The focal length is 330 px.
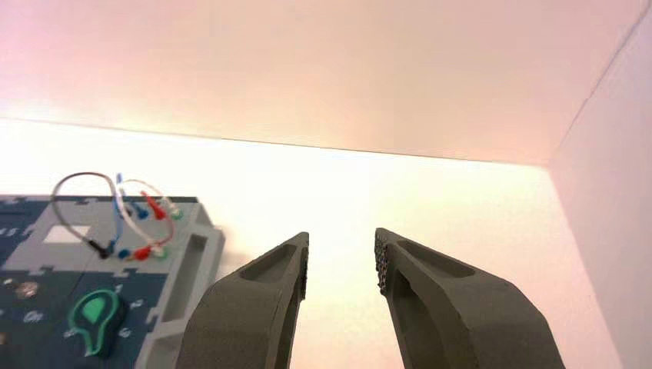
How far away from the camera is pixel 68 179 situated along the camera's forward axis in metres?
0.496

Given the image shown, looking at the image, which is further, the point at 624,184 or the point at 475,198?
the point at 475,198

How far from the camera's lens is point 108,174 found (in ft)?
1.652

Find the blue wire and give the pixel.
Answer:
(118, 223)

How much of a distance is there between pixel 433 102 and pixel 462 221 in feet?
0.590

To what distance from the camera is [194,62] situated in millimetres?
480

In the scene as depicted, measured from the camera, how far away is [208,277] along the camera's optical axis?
35.4 centimetres

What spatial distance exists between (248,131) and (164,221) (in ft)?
0.719

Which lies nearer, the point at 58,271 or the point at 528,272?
the point at 58,271

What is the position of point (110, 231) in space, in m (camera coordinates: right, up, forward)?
(-0.263, -0.059, 0.399)

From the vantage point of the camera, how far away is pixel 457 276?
90mm

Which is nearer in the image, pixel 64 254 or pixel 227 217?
pixel 64 254

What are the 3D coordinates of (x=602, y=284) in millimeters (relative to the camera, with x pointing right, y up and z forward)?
(342, -125, 399)

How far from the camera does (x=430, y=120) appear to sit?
498 mm

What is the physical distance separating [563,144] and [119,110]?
2.385 feet

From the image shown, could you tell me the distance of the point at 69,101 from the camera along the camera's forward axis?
1.865ft

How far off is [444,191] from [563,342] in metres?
0.239

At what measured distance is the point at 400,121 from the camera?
0.507 meters
